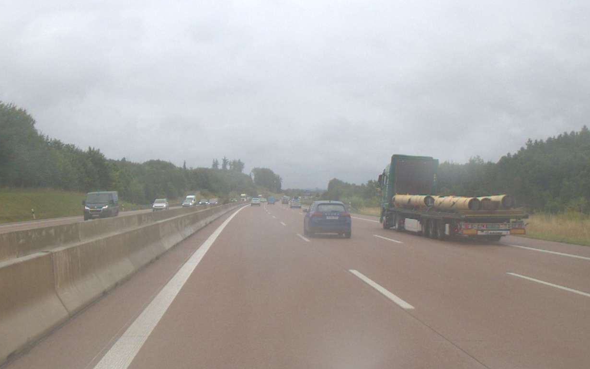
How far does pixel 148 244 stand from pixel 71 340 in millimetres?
10221

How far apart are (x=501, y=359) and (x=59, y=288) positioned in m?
5.34

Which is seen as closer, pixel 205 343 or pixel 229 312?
pixel 205 343

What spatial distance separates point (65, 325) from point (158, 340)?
1.36 m

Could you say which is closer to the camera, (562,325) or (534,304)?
(562,325)

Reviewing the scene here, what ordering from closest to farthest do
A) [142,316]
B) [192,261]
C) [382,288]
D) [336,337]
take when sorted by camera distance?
[336,337], [142,316], [382,288], [192,261]

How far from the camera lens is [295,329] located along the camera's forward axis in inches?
367

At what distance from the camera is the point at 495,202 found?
91.8ft

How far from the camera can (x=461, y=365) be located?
7.47 metres

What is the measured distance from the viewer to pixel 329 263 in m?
18.9

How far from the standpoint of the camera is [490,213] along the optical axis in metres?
27.5

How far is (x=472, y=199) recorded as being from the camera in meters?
28.8

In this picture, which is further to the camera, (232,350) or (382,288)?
(382,288)

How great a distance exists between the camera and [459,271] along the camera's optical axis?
1727 centimetres

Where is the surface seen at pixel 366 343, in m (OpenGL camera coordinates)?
(0.77, -1.63, -8.38)

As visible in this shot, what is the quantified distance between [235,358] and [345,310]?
381cm

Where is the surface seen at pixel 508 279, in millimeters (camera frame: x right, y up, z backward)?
(4321, -1832, -15888)

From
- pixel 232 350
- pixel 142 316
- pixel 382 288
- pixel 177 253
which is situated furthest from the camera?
pixel 177 253

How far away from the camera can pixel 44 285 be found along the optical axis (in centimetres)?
883

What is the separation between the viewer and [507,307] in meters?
11.5

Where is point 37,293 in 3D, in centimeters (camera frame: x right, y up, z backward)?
(-287, -115, -848)

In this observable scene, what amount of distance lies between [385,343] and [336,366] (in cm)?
135

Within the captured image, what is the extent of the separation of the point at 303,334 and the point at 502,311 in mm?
3755
